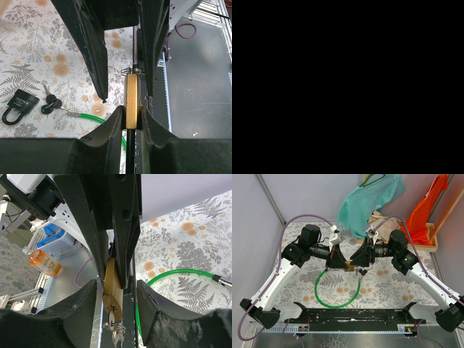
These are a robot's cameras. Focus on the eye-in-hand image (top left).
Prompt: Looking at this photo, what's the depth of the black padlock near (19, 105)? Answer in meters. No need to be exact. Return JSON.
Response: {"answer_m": 0.39}

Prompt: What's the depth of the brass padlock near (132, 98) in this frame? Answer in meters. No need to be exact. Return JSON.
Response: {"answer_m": 0.13}

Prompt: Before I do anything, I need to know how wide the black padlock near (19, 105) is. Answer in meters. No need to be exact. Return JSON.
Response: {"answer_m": 0.05}

